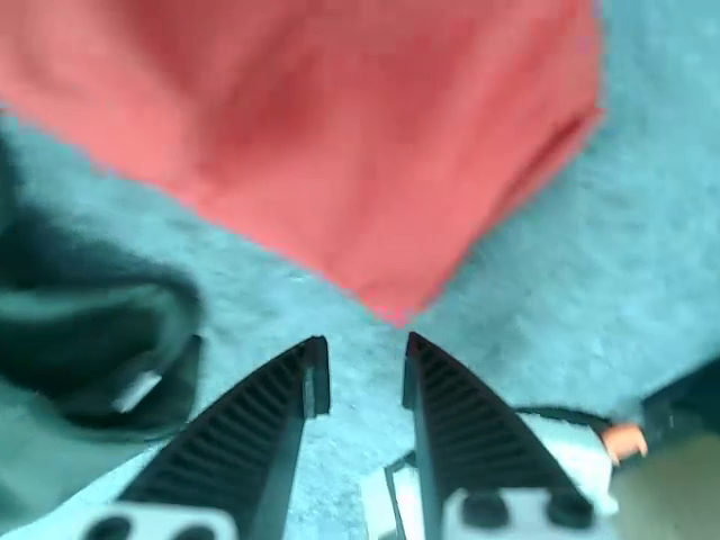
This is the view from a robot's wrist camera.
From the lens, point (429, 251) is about 177 mm away.
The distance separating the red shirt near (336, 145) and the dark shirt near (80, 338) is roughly 105 mm.
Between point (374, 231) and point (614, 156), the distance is 87 mm.
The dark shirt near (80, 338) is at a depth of 168 mm.
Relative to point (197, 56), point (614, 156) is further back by 33 mm.
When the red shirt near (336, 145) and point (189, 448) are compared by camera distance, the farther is the red shirt near (336, 145).
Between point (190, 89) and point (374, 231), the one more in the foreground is point (190, 89).
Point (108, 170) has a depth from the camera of 166 mm.
